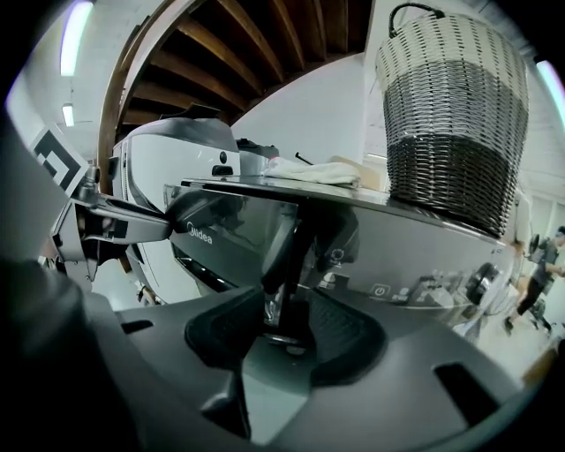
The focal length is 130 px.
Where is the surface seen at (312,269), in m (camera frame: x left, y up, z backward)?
(-0.025, -0.045, -0.122)

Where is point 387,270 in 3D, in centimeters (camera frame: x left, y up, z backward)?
(-9.0, -4.3, -9.8)

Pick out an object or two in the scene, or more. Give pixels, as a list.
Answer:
- control panel (406, 274)

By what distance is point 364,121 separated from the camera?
3.686ft

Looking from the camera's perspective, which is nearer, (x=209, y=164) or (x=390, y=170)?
(x=390, y=170)

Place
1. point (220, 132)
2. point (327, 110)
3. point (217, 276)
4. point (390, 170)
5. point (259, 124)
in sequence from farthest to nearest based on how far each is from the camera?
point (259, 124) → point (327, 110) → point (220, 132) → point (390, 170) → point (217, 276)

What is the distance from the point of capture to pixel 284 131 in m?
1.333

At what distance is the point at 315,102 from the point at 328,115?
0.670ft

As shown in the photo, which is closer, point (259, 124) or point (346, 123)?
point (346, 123)

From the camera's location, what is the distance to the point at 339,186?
12.56 inches

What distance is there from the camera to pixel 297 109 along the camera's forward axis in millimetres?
1204

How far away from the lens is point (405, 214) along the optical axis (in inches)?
3.39

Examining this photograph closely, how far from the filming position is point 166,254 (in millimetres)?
383

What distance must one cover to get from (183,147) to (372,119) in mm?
3883

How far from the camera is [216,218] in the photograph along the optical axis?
0.126m

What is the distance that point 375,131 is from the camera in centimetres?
279.0

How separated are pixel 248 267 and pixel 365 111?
1826 mm

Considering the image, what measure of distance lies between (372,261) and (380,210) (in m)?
0.045
